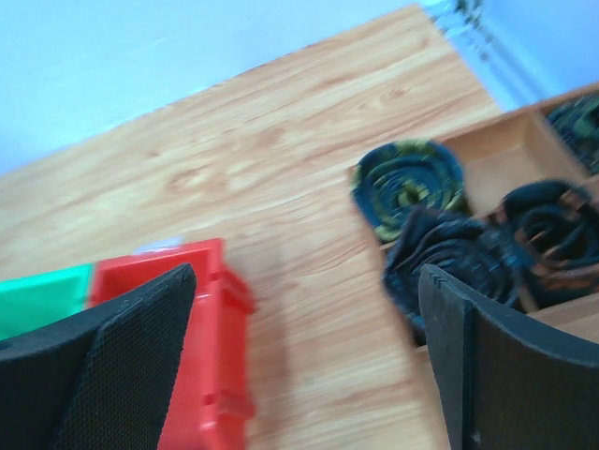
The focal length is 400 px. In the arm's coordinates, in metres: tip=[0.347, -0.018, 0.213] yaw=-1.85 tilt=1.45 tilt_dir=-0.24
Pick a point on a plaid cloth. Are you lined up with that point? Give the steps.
Plaid cloth: pixel (408, 172)
Spot straight below the gripper: (376, 385)
Error right in the image ≈ 0.044 m
Error up in the image ≈ 0.166 m
Image right, in the arm's axes = (cos(yaw), sin(yaw)) = (cos(-1.85), sin(-1.85)) = (-0.276, -0.961)
Image up, in the arm's axes = (-sin(yaw), cos(yaw)) = (0.961, -0.276)
Move = error right × image right + error up × image up = 0.044 × (-0.276, -0.961) + 0.166 × (0.961, -0.276) = (0.147, -0.088) m
New position = tip + move = (0.347, -0.018) + (0.147, -0.088) = (0.494, -0.106) m
Length of the move = √(0.147² + (-0.088)²) = 0.171 m
Lined up (within 0.02 m)? 0.171 ≥ 0.02, so no
